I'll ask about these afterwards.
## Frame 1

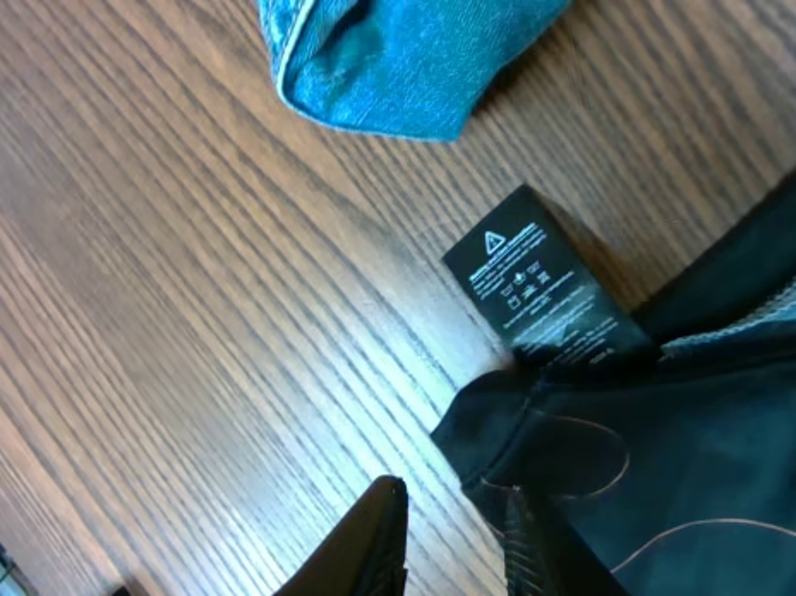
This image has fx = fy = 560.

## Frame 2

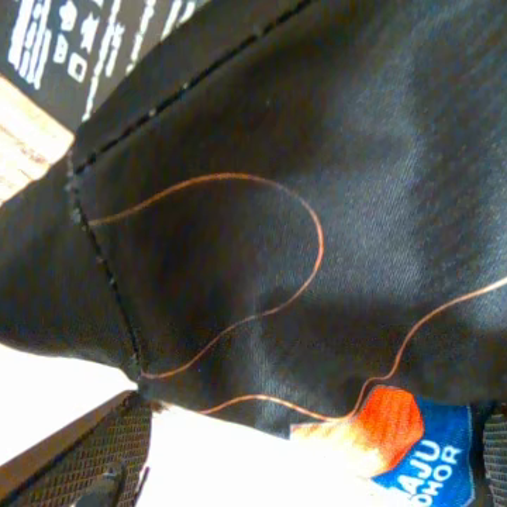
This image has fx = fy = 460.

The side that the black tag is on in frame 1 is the right.
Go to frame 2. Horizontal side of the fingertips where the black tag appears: left
